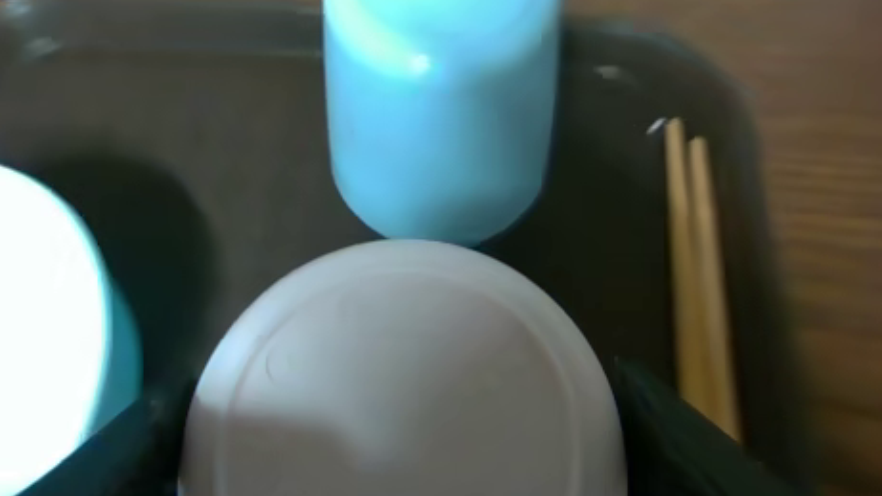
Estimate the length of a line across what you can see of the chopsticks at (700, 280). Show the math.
Physical size: about 1.5 cm
Edges: (673, 283), (725, 278)
Size in pixels = sqrt((725 - 673)^2 + (283 - 278)^2) = 52 px
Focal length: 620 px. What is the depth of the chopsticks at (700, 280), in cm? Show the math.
Distance from the camera = focal length * physical size / size in pixels = 620 * 1.5 / 52 = 17.9 cm
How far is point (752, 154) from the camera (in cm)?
21.4
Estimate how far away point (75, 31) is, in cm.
24.6
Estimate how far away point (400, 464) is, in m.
0.071
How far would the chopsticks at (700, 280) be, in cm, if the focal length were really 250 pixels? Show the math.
Distance from the camera = focal length * physical size / size in pixels = 250 * 1.5 / 52 = 7.2 cm
